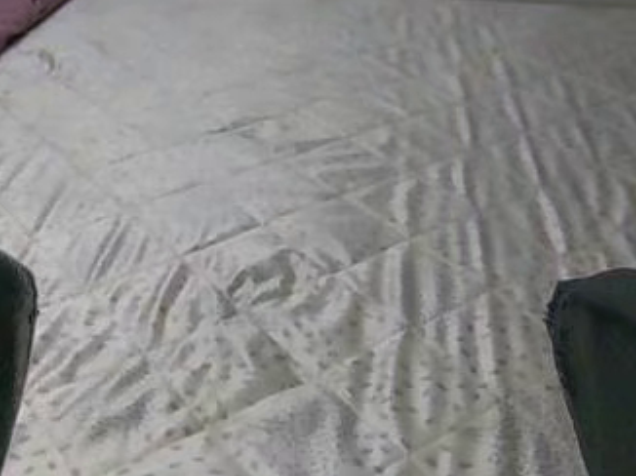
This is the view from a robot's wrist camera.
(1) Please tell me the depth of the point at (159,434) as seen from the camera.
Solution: 541 mm
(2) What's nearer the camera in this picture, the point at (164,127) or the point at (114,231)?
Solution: the point at (114,231)
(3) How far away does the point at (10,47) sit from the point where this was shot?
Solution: 1101 mm
